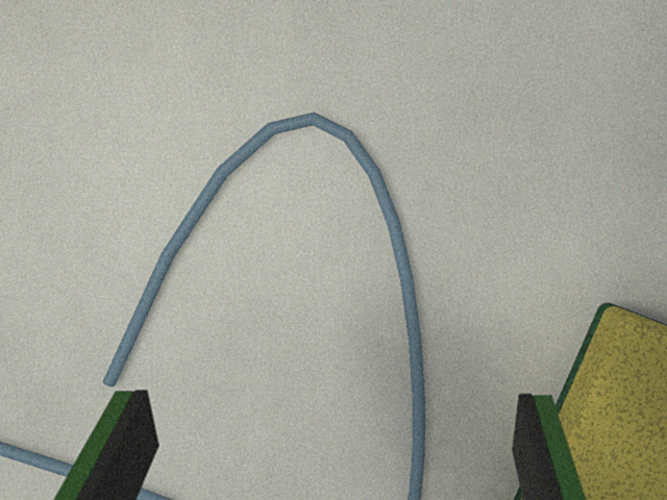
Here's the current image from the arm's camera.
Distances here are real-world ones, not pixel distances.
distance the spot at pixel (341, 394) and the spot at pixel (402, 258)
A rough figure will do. About 5 cm.
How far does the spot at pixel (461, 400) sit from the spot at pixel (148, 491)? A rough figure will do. About 12 cm.
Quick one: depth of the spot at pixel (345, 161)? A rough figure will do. About 23 cm.
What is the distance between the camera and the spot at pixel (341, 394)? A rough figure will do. About 24 cm.
